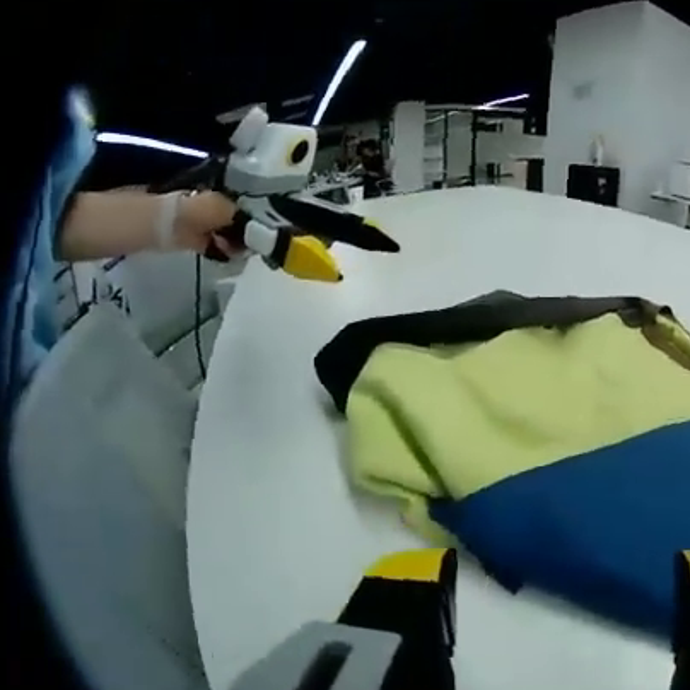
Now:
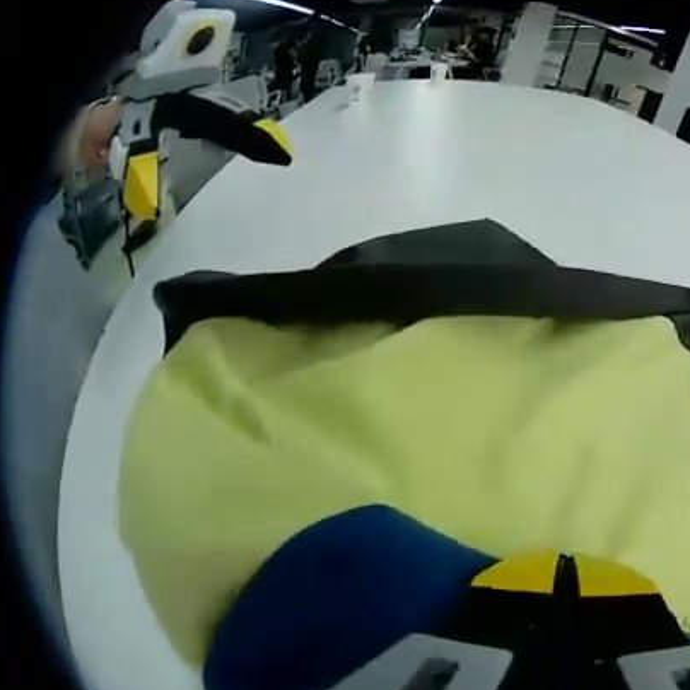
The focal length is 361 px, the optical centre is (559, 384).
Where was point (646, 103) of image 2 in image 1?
[530, 173]
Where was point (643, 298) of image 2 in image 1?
[593, 306]
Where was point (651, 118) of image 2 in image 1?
[540, 187]
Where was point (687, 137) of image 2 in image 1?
[577, 194]
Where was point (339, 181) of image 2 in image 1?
[361, 292]
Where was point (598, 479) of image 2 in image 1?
[611, 380]
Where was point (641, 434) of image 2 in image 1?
[622, 362]
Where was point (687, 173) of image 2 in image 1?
[590, 227]
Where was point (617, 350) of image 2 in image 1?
[594, 335]
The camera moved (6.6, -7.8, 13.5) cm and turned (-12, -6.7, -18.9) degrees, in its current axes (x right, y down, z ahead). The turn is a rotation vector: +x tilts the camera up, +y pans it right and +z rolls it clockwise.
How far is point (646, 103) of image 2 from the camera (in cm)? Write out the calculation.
In image 1: (530, 173)
Lens distortion: too large to triangulate
Depth by eye ≈ 244.3 cm
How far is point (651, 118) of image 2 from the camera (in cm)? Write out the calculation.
In image 1: (540, 187)
Lens distortion: too large to triangulate
Depth by eye ≈ 243.3 cm
